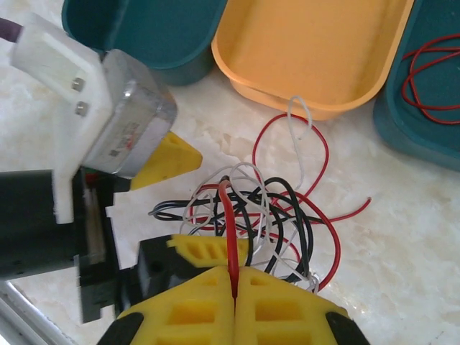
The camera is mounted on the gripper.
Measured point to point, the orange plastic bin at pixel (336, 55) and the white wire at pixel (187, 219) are 24 centimeters apart.
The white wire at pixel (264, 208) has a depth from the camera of 28 centimeters.
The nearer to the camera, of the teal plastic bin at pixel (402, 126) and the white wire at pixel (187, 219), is the teal plastic bin.
